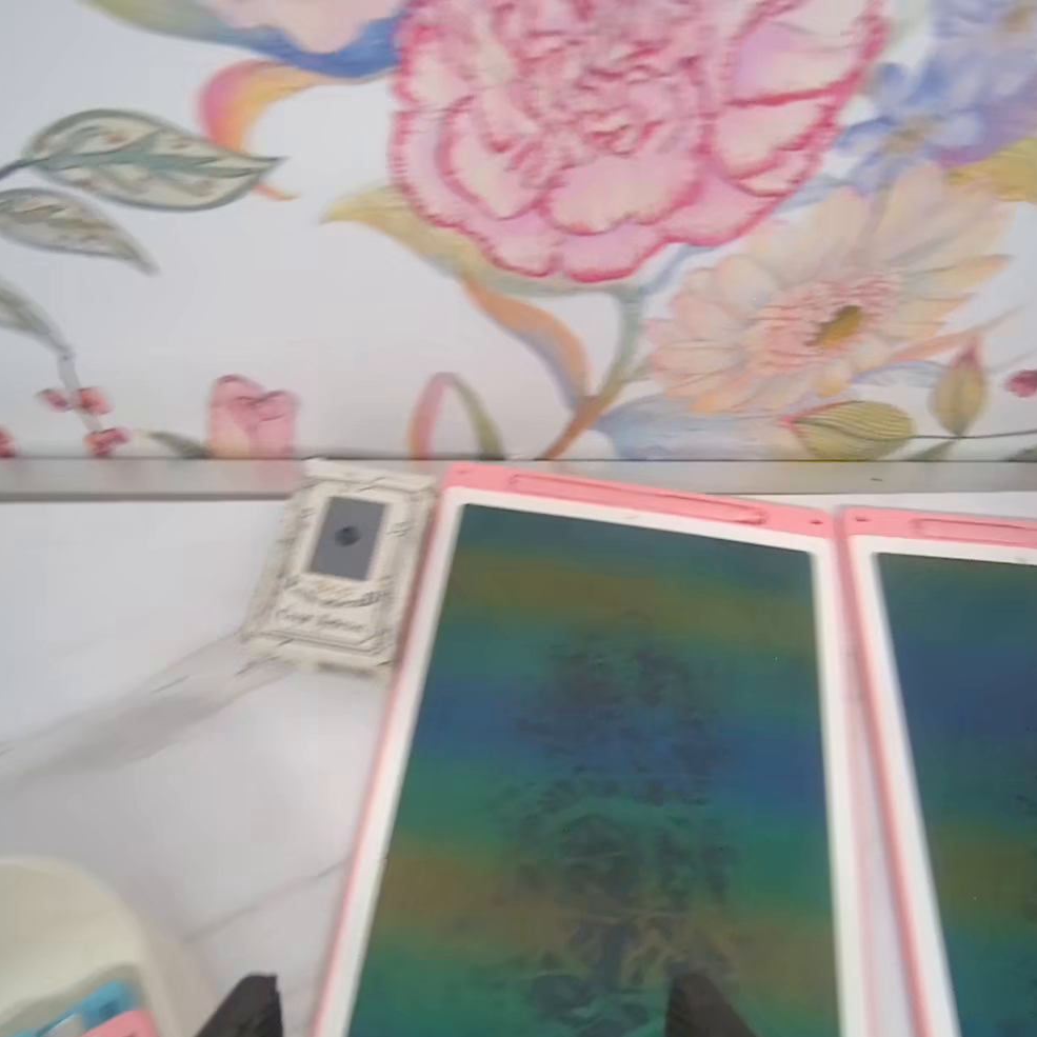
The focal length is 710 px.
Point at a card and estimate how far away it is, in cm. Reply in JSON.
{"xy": [341, 581], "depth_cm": 30.8}
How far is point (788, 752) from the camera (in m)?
0.285
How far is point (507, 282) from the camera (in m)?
0.298
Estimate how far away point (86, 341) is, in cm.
32.7
